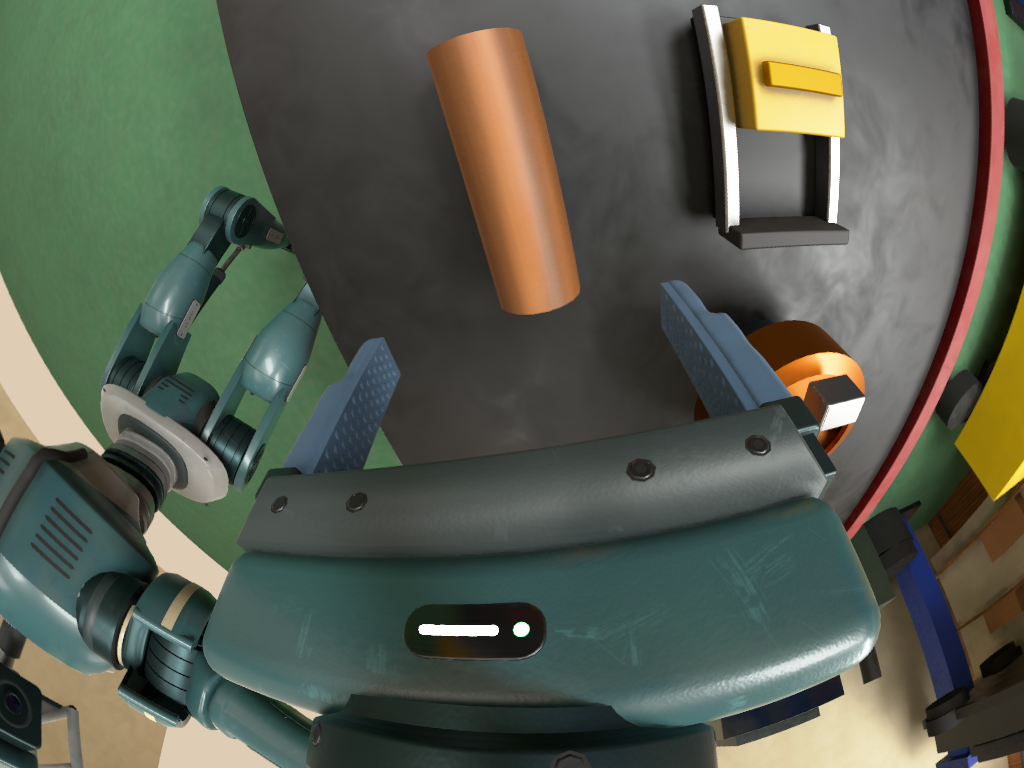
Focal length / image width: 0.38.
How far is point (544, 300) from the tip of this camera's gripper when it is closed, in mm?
90

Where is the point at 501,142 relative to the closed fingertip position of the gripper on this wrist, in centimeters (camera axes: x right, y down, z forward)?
(-0.9, -10.5, 2.6)

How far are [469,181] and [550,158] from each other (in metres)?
0.05

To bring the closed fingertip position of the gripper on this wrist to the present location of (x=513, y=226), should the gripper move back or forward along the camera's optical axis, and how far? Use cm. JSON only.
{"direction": "forward", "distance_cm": 5.5}

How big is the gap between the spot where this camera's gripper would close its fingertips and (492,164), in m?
0.10

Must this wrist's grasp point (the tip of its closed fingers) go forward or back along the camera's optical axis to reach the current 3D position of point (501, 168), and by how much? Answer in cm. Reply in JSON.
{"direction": "forward", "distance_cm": 3.5}

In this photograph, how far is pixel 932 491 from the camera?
6.845 feet

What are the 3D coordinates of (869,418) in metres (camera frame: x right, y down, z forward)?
(0.472, 0.046, 0.363)

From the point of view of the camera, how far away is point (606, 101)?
202 millimetres

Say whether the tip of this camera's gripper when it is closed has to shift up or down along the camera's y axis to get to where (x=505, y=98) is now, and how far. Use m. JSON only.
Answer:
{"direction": "up", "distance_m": 0.125}

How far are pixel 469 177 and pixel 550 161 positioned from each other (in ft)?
0.15

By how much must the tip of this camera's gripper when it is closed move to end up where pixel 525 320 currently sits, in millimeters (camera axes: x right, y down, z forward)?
(7, -29, 154)

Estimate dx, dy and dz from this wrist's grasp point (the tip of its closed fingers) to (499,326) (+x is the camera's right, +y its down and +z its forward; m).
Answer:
(-0.013, -0.025, 0.158)

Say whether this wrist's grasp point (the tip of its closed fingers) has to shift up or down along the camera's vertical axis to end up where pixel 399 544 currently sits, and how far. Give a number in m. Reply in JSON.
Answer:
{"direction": "down", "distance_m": 0.047}

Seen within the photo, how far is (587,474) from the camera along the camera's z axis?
2.38 inches

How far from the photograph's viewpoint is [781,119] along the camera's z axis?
15.4 cm

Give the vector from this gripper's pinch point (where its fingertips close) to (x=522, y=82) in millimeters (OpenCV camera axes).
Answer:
(2, -137, 12)

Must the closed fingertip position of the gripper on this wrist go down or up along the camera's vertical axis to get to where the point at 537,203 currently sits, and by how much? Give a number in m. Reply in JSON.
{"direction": "up", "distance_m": 0.079}

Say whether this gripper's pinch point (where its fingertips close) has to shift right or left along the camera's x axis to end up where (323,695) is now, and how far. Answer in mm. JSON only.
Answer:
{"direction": "left", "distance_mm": 30}

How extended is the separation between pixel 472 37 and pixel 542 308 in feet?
0.54
